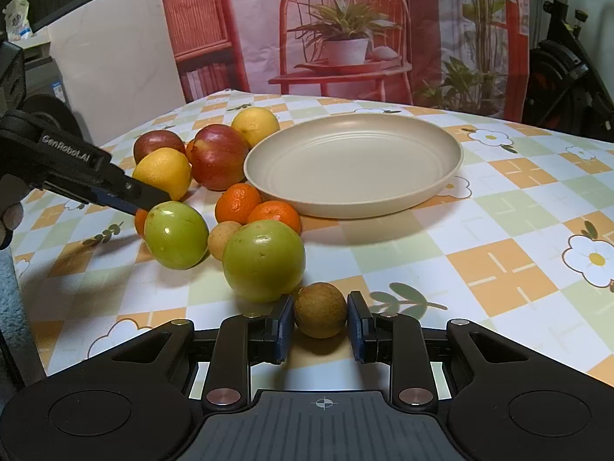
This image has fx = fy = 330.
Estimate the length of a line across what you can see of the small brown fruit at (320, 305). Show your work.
True size ≈ 2.5 cm
Edges: (320, 282), (320, 339)
Size in pixels = 339 - 282 = 57 px
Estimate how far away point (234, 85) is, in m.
0.93
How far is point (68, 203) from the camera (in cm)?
35.3
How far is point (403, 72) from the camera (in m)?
0.97
